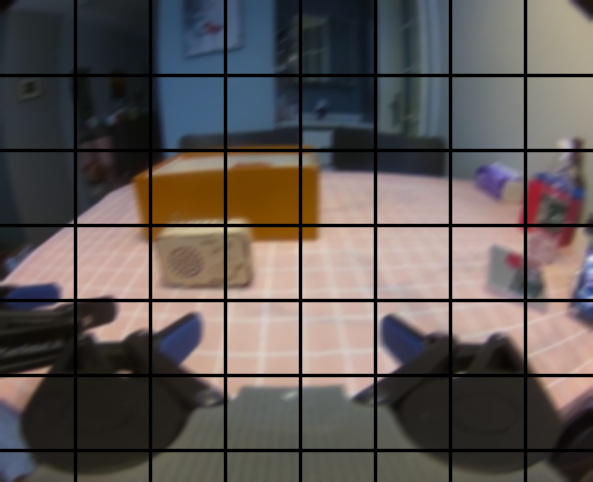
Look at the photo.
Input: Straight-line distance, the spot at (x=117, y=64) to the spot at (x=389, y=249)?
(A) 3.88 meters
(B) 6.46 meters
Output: A
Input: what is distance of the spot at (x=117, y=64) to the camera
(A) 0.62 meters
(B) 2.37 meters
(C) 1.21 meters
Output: B
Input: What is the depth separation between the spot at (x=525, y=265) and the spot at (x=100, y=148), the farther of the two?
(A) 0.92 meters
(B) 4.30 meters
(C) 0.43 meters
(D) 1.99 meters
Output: D
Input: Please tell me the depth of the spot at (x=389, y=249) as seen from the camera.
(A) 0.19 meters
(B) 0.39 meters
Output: B
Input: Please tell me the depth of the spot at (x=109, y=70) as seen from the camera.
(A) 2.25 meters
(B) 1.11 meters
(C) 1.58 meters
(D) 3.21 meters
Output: A
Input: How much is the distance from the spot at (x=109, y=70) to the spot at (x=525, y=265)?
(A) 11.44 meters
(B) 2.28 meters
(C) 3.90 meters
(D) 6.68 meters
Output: C
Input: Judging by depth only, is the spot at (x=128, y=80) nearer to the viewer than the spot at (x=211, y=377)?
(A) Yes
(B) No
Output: B
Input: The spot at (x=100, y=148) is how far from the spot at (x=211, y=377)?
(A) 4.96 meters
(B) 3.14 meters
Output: B
